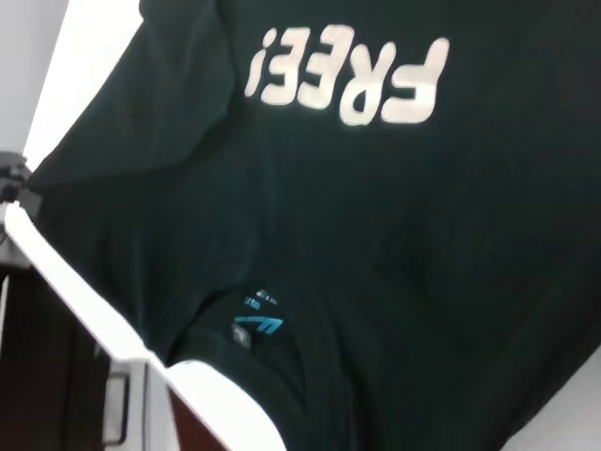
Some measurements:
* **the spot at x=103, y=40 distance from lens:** 63.9 cm
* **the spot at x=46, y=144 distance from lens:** 70.4 cm
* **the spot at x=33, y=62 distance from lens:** 93.0 cm
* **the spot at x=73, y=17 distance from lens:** 71.7 cm
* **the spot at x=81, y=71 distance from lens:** 67.0 cm
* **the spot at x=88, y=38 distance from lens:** 67.2 cm
